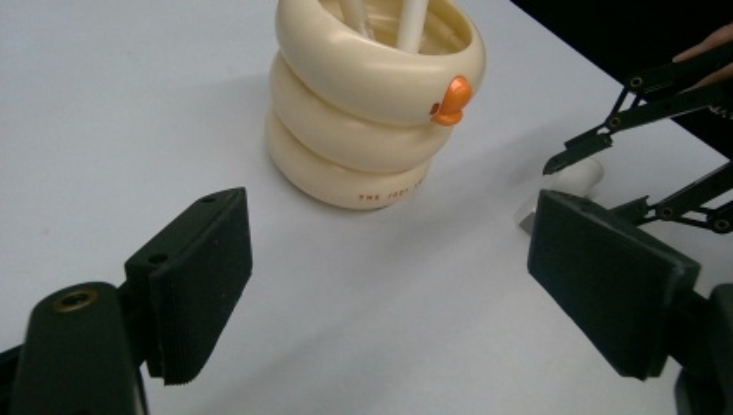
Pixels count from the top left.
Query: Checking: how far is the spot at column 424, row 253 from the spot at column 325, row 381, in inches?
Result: That's roughly 3.5in.
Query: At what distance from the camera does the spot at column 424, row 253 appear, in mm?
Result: It's about 218mm away.
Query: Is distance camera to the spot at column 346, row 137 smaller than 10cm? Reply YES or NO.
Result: NO
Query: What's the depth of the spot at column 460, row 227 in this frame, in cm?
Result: Somewhere near 23.8cm.
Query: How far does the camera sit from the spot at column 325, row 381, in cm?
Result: Looks like 16.2cm.
